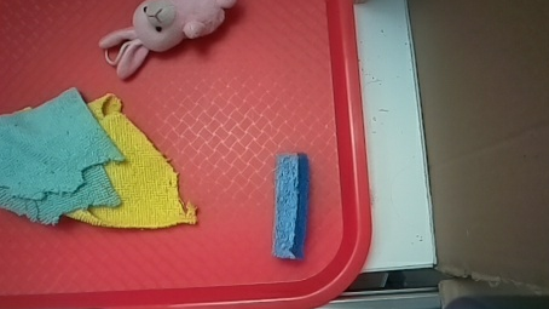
Along its longest axis, the blue sponge measures 7.4 cm.
Edge to edge, the blue sponge spans 2.3 cm.
Measured from the camera, the pink toy rabbit is 27.8 cm away.
The actual distance between the pink toy rabbit at (x=174, y=12) and the blue sponge at (x=290, y=205) is close to 15.8 cm.
The blue sponge lies at roughly 27.6 cm from the camera.
